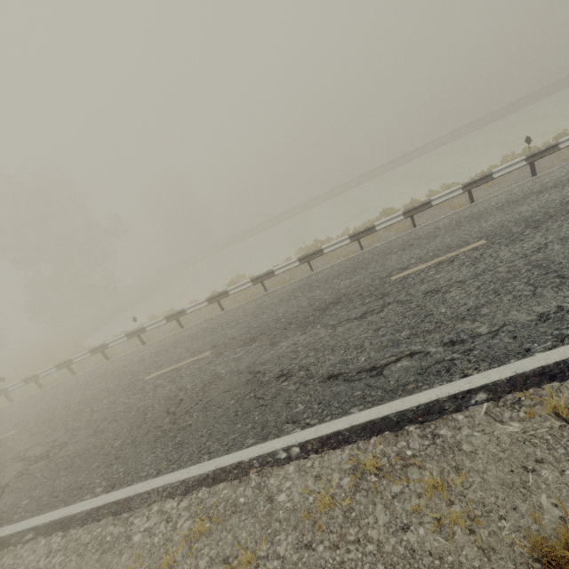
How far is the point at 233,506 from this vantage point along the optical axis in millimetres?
3688

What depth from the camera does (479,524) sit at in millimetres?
2486

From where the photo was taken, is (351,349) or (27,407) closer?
(351,349)

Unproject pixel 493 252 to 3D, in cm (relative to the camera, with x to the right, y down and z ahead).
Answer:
(436, -66, 592)

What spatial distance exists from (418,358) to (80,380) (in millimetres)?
12743

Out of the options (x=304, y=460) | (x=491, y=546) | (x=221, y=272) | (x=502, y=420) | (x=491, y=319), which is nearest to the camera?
(x=491, y=546)

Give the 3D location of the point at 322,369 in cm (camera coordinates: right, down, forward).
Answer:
(67, 151, 507)

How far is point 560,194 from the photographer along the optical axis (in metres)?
7.01

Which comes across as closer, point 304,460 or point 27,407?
point 304,460

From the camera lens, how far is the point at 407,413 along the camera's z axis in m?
3.64

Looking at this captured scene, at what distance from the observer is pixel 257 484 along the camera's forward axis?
12.5 feet

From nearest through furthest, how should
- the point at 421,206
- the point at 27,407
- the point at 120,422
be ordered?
the point at 120,422 → the point at 421,206 → the point at 27,407

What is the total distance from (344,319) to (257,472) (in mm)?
3375

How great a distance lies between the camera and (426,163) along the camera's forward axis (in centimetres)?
3231

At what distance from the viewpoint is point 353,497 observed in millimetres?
3146

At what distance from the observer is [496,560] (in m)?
2.26

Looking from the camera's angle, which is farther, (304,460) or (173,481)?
(173,481)

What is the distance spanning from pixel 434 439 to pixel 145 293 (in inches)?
1303

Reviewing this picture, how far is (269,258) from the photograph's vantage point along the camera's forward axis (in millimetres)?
21641

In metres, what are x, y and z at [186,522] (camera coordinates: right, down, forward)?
(-1.31, 3.17, 3.79)
